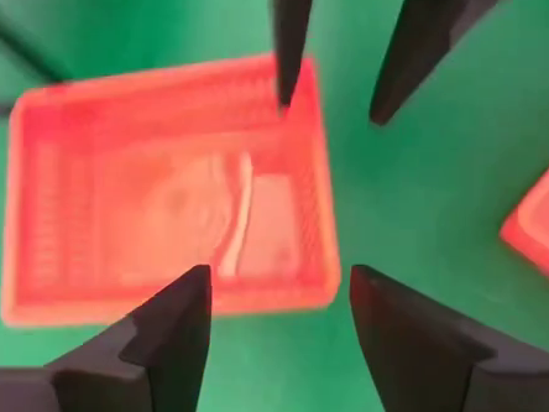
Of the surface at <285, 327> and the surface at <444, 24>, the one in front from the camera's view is the surface at <444, 24>.
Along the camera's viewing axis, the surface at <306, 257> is 22.4 centimeters out.
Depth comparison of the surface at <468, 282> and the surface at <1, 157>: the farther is the surface at <1, 157>.
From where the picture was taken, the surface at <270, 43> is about 25.9 centimeters away.
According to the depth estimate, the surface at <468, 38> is 24.8 centimeters from the camera.
